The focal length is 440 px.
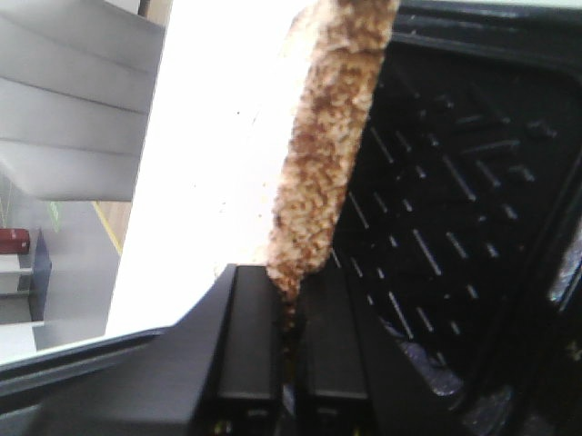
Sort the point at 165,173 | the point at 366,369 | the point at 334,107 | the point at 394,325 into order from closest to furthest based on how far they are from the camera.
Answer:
1. the point at 366,369
2. the point at 334,107
3. the point at 394,325
4. the point at 165,173

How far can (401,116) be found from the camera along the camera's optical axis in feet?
0.540

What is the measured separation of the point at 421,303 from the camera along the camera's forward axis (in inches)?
5.93

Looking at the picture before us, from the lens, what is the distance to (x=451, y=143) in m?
0.146

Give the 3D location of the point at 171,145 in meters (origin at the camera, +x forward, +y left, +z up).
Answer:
(0.464, 0.125, 0.054)

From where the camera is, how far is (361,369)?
0.079 meters

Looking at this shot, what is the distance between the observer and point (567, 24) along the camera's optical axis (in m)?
0.118

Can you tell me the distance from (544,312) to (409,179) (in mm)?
60

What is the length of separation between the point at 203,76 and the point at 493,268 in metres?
0.346

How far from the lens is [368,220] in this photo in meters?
0.174

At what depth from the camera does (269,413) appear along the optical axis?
7.4 cm

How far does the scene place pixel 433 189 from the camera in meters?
0.151

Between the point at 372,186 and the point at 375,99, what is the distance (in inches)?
1.37

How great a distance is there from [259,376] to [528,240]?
3.44 inches

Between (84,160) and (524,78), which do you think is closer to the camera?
(524,78)

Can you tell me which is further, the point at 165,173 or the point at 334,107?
the point at 165,173

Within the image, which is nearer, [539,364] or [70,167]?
[539,364]

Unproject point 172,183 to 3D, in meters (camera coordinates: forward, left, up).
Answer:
(0.454, 0.122, 0.015)

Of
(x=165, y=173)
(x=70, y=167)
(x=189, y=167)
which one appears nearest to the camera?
(x=189, y=167)

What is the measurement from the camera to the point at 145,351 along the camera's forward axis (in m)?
0.076

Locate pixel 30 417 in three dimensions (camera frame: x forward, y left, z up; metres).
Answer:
(0.156, 0.091, -0.077)

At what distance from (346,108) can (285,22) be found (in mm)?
239

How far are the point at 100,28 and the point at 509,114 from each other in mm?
1044
